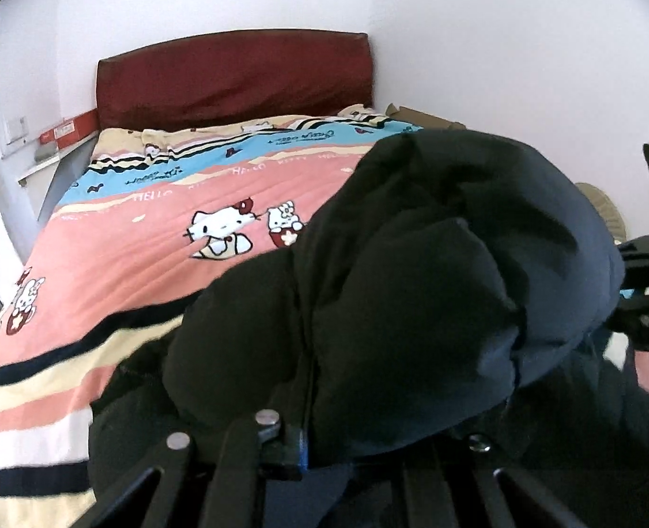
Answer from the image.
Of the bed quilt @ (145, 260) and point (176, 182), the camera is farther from point (176, 182).
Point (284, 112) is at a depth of 134 centimeters.
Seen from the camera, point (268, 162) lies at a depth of 81 centimeters.
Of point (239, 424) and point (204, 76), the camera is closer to point (239, 424).
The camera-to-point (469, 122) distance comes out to 101 centimeters.
